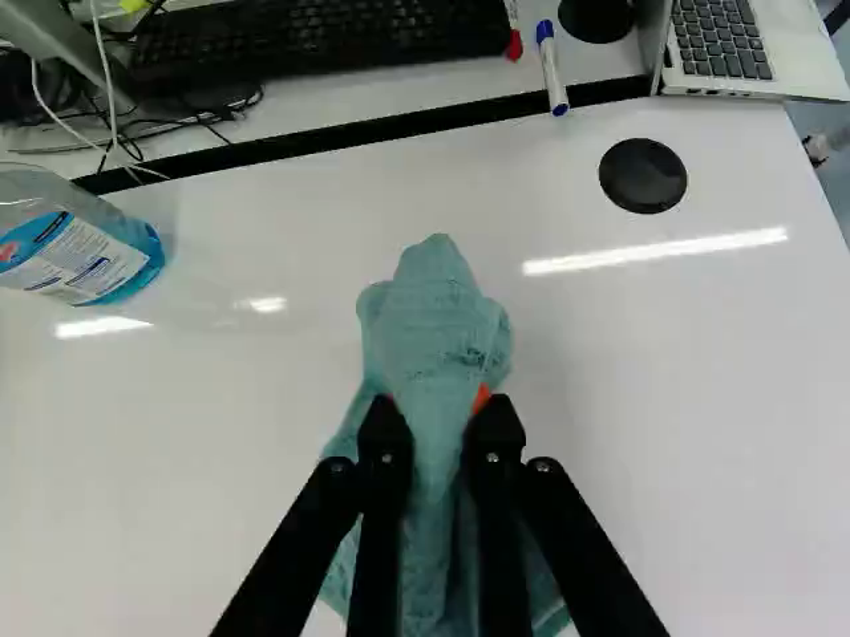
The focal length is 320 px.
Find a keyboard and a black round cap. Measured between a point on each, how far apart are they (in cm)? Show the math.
Keyboard: at (318, 36), depth ≈ 34.6 cm
Black round cap: at (643, 175), depth ≈ 33.3 cm
Difference across the image ≈ 38.7 cm
Depth difference = 34.6 - 33.3 = 1.3 cm
Total distance = √(difference across the image² + depth difference²) = √(38.7² + 1.3²) = 38.7 cm
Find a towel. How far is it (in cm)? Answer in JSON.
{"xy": [433, 327], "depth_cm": 14.2}
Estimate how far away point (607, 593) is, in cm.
8.2
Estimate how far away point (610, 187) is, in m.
0.333
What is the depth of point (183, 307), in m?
0.330
